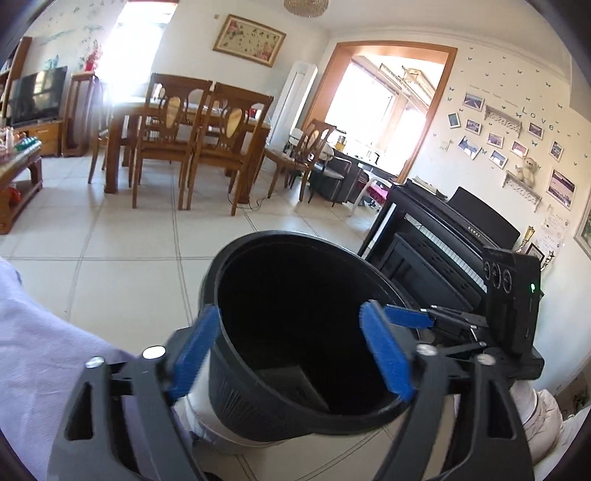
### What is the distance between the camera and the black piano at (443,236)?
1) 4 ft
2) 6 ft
1) 4 ft

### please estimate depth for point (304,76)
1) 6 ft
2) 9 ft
2) 9 ft

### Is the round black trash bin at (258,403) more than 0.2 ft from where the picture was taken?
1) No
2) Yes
2) Yes

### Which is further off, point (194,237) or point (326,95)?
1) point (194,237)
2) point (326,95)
2) point (326,95)

